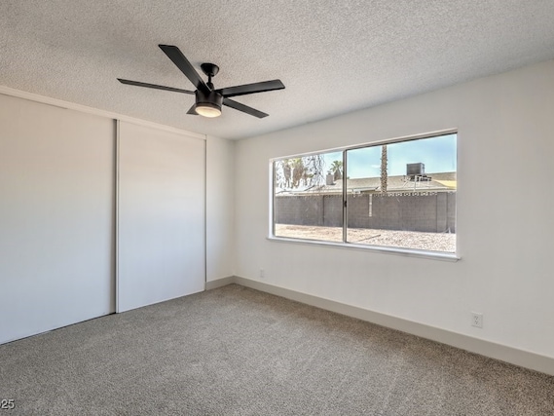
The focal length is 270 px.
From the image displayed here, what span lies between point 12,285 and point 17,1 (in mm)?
2495

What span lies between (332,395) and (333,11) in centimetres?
250

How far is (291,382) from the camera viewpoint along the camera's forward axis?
6.57 ft

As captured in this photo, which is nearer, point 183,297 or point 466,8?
point 466,8

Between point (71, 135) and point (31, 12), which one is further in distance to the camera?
point (71, 135)

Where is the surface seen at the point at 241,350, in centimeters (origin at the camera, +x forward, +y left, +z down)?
(244, 33, 131)

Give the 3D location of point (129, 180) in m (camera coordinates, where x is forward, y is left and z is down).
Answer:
(3.38, 1.92, -0.35)

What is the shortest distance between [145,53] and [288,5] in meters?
1.13

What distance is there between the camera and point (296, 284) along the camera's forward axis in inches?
149

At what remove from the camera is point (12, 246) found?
2550 mm

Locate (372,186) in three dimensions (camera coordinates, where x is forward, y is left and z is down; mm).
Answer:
(3219, -1142, -258)

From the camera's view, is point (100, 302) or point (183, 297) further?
point (183, 297)

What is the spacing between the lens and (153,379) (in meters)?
2.00

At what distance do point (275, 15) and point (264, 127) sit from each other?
2.21m

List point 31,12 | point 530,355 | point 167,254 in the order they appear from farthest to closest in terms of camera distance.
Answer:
point 167,254 → point 530,355 → point 31,12

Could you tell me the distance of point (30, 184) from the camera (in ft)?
8.72

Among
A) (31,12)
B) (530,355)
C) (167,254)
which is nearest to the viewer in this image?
(31,12)

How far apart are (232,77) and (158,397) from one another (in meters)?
2.55

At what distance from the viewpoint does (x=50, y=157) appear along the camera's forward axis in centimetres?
278

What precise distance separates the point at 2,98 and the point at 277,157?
121 inches

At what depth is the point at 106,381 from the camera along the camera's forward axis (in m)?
1.97

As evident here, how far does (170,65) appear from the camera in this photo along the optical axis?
212 cm

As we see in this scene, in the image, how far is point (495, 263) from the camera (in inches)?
93.0
